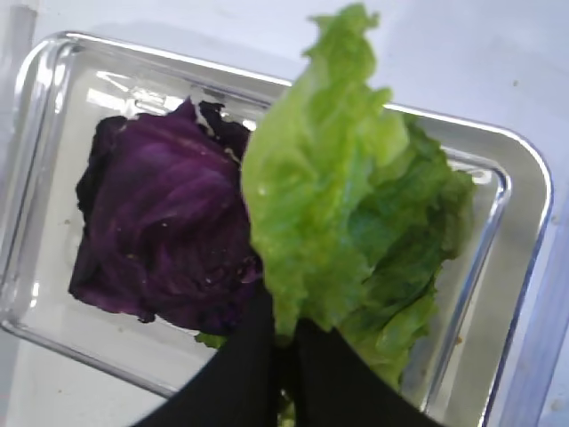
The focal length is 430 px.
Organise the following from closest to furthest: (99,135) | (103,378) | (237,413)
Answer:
(237,413)
(99,135)
(103,378)

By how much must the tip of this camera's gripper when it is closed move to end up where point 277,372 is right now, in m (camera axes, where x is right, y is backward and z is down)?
(-0.002, 0.020, 0.006)

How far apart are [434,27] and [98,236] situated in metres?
0.185

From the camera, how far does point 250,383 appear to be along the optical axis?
0.239 feet

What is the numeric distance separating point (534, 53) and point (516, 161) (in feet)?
0.164

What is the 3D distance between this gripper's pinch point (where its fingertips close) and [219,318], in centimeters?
10.2

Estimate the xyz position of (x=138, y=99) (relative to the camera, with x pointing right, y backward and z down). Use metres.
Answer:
(-0.080, -0.234, -0.054)

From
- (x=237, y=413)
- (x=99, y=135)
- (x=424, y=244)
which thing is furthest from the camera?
(x=99, y=135)

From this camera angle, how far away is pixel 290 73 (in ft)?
0.722

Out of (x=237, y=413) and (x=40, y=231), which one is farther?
(x=40, y=231)

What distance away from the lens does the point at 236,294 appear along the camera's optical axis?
201 millimetres

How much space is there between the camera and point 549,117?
0.202m

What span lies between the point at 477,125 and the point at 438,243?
0.061m

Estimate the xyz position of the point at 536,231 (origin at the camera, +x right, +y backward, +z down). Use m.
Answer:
(0.117, -0.205, 0.015)

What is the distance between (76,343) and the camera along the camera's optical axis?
24.9 centimetres

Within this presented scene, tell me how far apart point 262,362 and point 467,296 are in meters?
0.161

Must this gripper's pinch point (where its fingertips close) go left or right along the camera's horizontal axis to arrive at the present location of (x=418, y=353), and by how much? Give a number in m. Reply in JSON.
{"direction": "right", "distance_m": 0.065}

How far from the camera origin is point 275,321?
0.314 ft

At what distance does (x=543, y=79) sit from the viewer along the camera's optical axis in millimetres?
202

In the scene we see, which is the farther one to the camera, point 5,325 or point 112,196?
point 5,325

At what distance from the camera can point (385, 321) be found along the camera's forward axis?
18.8cm

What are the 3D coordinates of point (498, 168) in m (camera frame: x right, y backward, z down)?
(0.099, -0.205, -0.015)

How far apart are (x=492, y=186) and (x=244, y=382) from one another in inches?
6.82

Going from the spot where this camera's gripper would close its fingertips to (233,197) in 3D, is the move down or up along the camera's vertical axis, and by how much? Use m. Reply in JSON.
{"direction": "up", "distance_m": 0.034}

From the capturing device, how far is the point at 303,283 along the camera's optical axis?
0.094 metres

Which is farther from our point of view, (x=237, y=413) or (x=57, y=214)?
(x=57, y=214)

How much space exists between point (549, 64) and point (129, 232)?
8.02 inches
